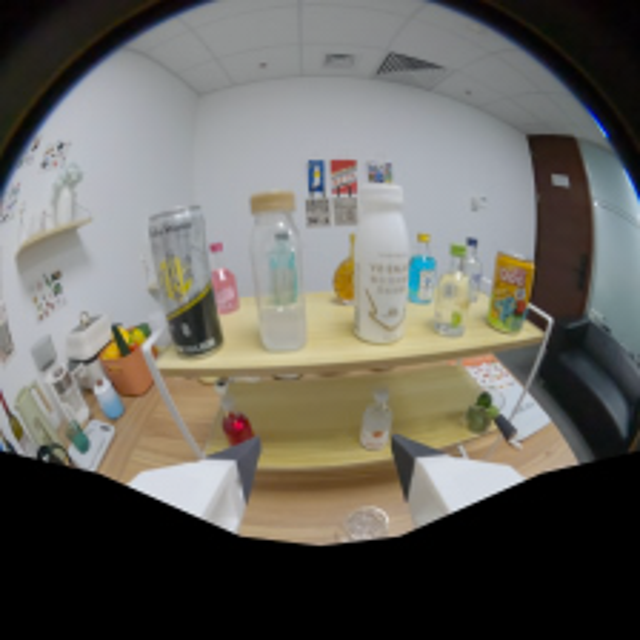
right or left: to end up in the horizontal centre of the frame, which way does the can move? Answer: Right.
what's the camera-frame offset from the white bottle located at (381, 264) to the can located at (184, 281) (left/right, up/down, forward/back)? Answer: Left by 17.2 centimeters; down by 1.4 centimeters; back by 1.3 centimeters.
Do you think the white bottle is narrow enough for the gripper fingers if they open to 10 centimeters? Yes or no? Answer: Yes.
